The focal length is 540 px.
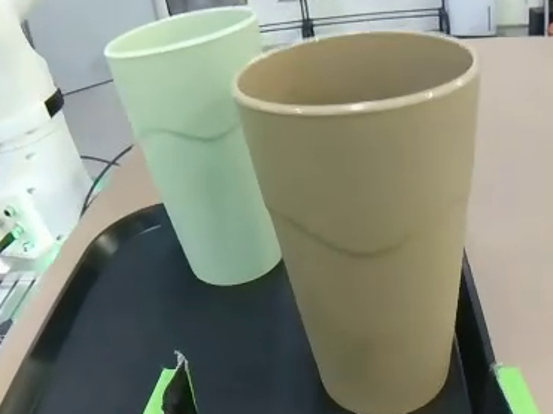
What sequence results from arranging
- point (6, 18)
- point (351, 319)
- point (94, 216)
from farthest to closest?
point (6, 18)
point (94, 216)
point (351, 319)

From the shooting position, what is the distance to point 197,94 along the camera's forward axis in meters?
0.263

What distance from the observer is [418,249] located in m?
0.177

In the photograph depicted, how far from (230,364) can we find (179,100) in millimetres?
140

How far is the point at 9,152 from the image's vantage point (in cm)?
62.6

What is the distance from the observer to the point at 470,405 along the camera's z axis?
228 mm

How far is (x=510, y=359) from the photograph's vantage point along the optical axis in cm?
25.0

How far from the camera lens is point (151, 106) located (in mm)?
270

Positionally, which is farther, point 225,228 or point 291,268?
point 225,228

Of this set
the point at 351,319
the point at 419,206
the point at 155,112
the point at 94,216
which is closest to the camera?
the point at 419,206

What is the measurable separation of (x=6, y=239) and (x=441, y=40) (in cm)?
63.0

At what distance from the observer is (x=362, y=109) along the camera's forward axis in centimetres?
14.5

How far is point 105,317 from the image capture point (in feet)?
1.101

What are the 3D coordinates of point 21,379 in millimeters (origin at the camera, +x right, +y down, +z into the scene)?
(-153, 99, 285)

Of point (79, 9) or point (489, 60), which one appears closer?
point (489, 60)

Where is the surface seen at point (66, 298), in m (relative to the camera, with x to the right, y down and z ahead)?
(-0.143, 0.060, 0.344)

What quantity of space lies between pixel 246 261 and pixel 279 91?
0.481 ft

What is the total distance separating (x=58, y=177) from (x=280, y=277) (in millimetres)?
436

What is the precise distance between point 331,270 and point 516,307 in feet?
0.508

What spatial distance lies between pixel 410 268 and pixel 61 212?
58.9cm

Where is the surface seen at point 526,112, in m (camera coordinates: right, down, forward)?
(0.245, -0.096, 0.490)

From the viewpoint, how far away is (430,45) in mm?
198

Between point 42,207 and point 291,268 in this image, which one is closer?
point 291,268
